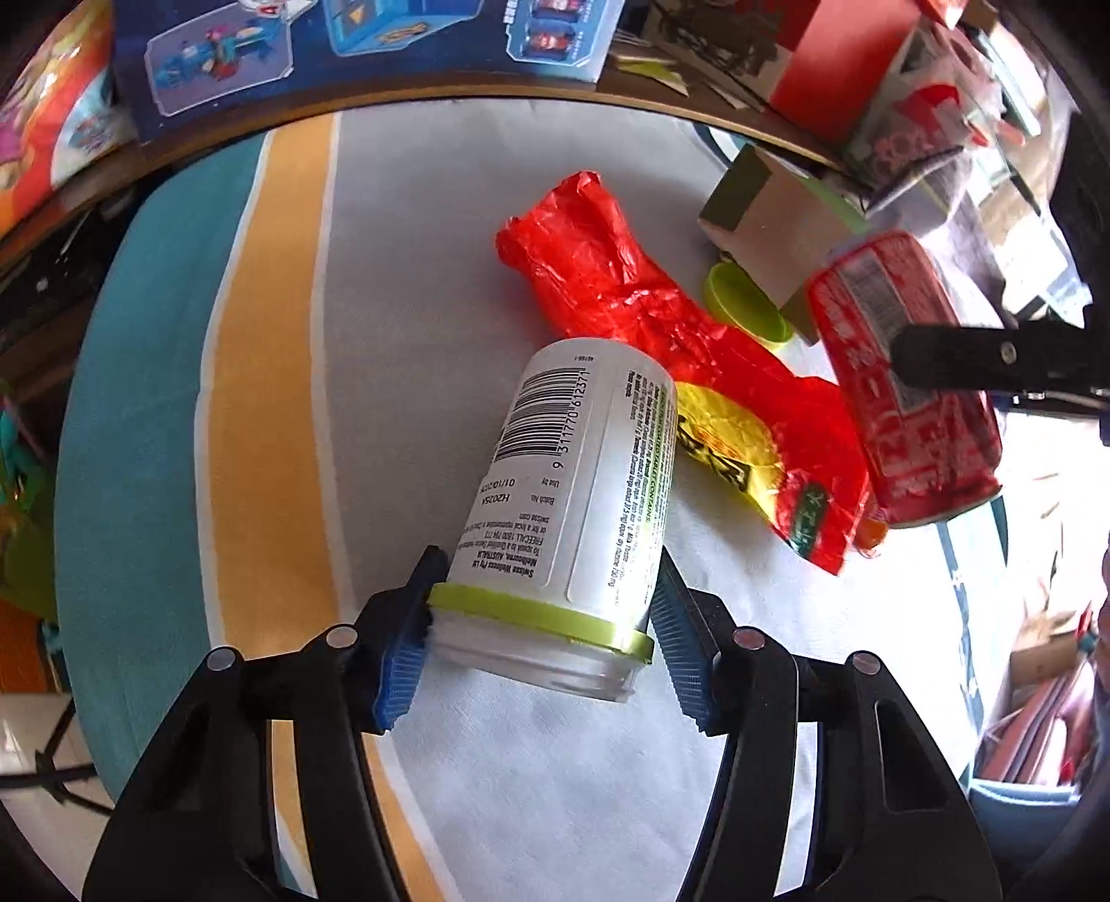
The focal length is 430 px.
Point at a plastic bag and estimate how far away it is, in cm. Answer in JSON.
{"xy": [772, 430], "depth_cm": 16.6}
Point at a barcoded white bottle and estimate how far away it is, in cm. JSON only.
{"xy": [545, 596], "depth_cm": 7.8}
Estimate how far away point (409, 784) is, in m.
0.10
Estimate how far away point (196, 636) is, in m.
0.10
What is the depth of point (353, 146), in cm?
20.6
